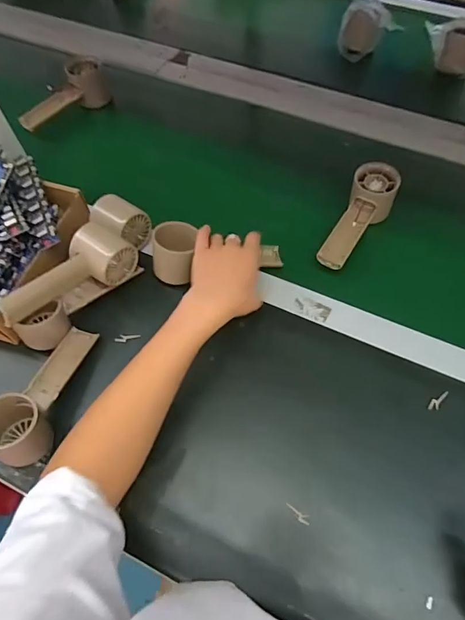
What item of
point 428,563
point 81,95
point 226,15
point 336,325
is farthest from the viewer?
point 226,15

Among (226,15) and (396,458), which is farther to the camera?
(226,15)

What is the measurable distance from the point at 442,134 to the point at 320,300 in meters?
0.384

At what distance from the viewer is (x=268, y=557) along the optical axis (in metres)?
0.376

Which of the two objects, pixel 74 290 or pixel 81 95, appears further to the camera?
pixel 81 95

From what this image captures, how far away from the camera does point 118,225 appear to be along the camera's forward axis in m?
0.522

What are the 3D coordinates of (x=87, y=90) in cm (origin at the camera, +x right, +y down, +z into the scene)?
(-23.4, -35.4, 72.9)

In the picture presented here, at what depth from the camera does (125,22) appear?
0.988 metres

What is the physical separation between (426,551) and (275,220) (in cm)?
57.2

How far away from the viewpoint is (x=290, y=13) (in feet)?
3.455

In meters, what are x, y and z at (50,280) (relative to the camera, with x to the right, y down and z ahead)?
(-0.190, -0.029, 0.456)

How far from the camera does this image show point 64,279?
46.9cm

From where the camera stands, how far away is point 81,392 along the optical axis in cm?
47.4

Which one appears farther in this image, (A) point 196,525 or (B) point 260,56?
(B) point 260,56

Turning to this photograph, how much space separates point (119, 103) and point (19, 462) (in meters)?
0.601

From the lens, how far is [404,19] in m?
0.830

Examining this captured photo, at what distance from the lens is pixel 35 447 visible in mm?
439

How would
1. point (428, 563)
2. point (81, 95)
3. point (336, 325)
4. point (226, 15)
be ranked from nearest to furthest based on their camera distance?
point (428, 563) < point (336, 325) < point (81, 95) < point (226, 15)

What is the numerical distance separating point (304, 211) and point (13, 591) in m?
0.688

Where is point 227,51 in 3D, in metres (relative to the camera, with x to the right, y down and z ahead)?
(-0.009, -0.639, 1.103)

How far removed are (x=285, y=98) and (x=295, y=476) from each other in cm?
61.6

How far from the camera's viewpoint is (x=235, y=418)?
1.445 feet

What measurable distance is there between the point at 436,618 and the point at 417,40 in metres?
0.956
